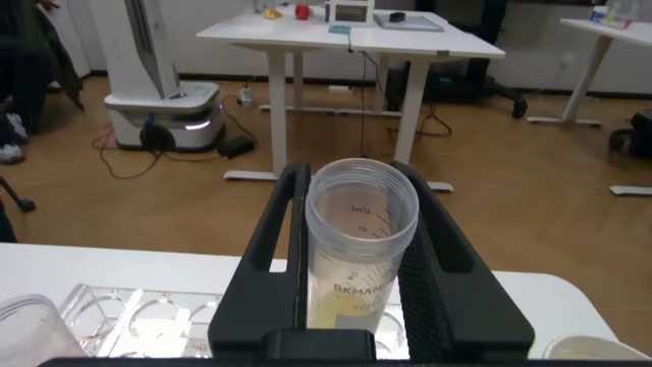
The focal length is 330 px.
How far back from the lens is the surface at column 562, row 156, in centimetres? That's 209.6 centimetres.
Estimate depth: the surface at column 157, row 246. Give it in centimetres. Estimated at 132.1 centimetres.
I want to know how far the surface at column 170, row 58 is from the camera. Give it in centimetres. Roughly 193.2 centimetres.
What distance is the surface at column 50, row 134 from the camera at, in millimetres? About 2082 millimetres.
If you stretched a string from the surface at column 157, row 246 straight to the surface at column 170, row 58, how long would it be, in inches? Just about 46.7 inches.
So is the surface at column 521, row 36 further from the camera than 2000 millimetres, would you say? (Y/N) Y
